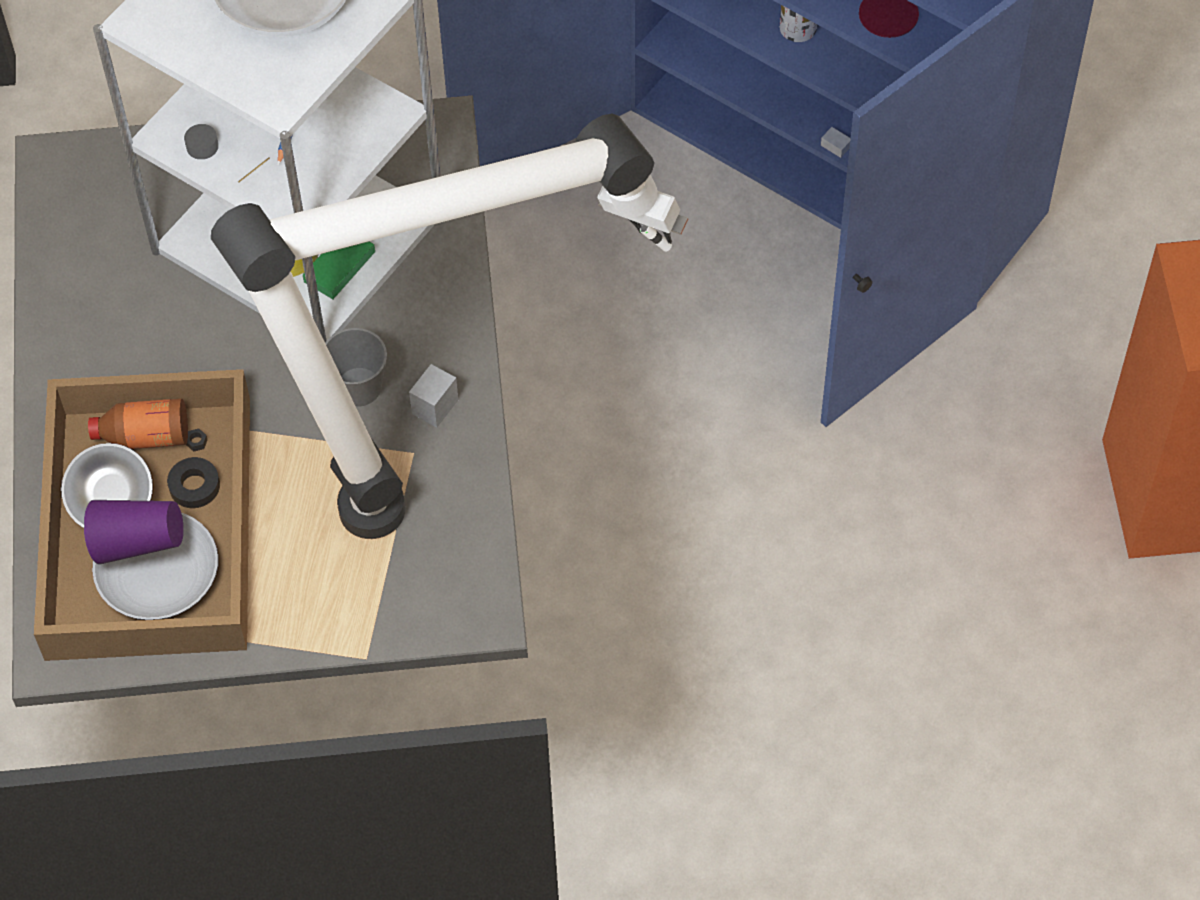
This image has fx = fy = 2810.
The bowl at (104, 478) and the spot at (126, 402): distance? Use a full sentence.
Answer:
distance from the bowl at (104, 478) to the spot at (126, 402) is roughly 0.4 feet
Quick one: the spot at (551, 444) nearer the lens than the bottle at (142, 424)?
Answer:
no
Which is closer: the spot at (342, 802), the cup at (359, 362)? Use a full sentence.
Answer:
Comparing how far the spot at (342, 802) and the cup at (359, 362) are from the camera, the nearer is the spot at (342, 802).
